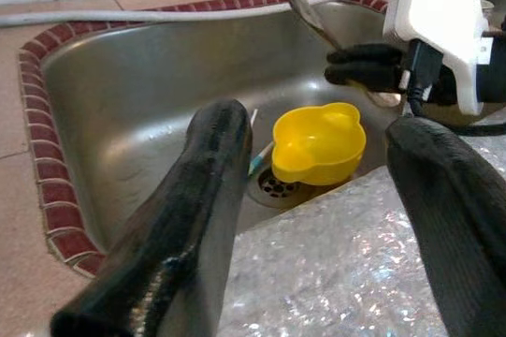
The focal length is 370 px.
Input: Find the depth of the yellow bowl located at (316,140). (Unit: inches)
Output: 17.7 in
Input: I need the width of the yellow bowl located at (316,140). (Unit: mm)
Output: 105 mm
